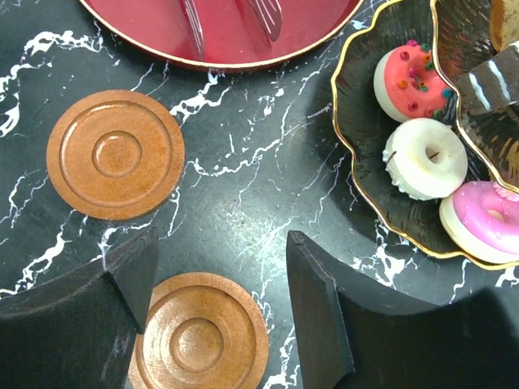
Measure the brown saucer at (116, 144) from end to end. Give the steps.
Physical size ≈ 10.8 cm
Endpoints: (46, 154), (184, 154)
Apparent size = 184 − 46 = 138 px
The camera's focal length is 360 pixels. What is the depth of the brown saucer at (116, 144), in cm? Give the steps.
Depth = focal length × physical size / apparent size = 360 × 10.8 / 138 = 28.2 cm
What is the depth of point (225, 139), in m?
0.31
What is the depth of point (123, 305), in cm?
10.5
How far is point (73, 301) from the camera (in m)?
0.07
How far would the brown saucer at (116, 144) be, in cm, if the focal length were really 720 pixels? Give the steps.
Depth = focal length × physical size / apparent size = 720 × 10.8 / 138 = 56.3 cm
